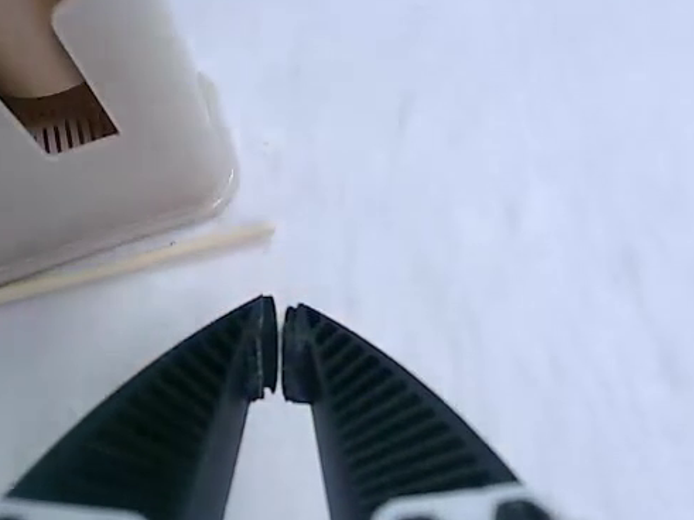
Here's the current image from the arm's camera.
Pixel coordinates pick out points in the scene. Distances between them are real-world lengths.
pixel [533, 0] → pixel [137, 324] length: 215 millimetres
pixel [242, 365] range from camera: 117 millimetres
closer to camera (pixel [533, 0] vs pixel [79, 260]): pixel [79, 260]
